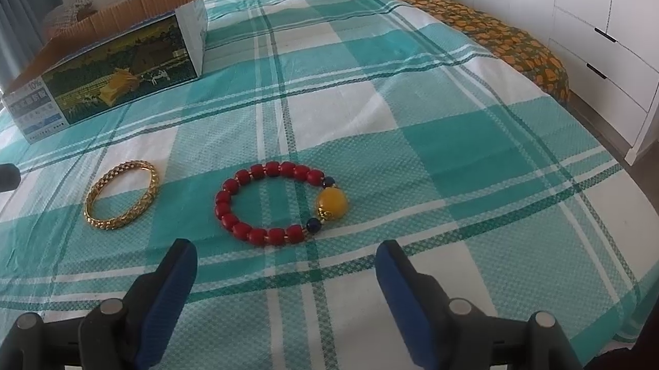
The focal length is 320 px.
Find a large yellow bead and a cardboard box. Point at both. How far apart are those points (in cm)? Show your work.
Large yellow bead: at (331, 202), depth ≈ 16.3 cm
Cardboard box: at (140, 47), depth ≈ 29.7 cm
Gap across the image ≈ 22.7 cm
Depth gap = 29.7 − 16.3 = 13.4 cm
Straight-line distance = √(gap across the image² + depth gap²) = √(22.7² + 13.4²) = 26.4 cm
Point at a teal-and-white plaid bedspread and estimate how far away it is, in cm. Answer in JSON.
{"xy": [286, 367], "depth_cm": 11.3}
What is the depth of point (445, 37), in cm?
30.7
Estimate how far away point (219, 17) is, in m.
0.533
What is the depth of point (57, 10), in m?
1.863
